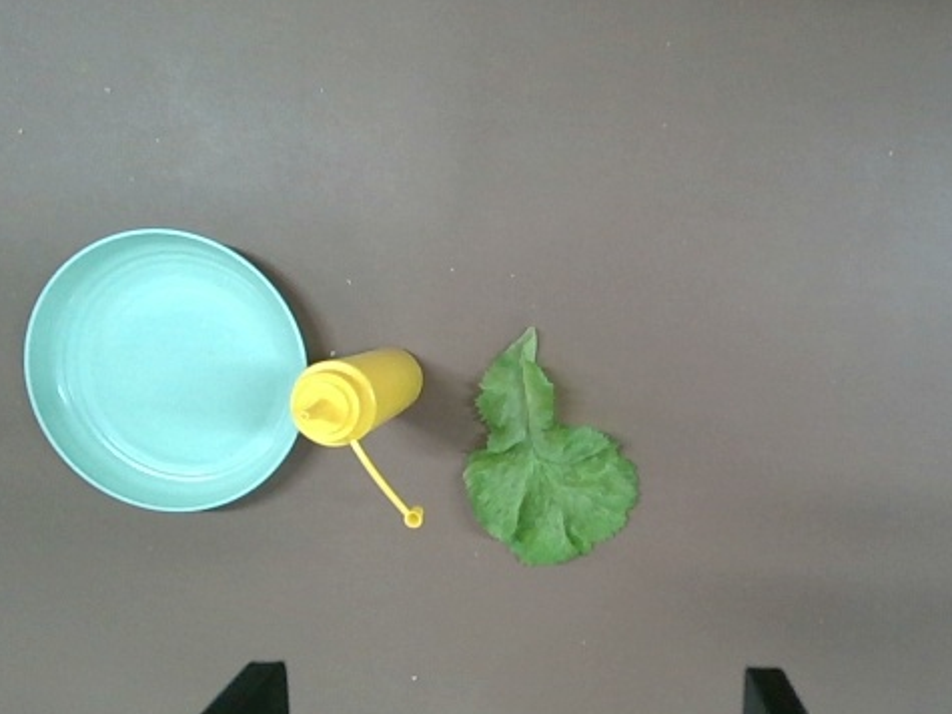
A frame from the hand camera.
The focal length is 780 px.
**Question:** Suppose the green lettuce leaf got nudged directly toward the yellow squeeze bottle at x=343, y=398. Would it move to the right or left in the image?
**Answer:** left

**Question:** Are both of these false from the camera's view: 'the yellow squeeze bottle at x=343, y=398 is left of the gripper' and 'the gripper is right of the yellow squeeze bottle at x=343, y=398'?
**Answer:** no

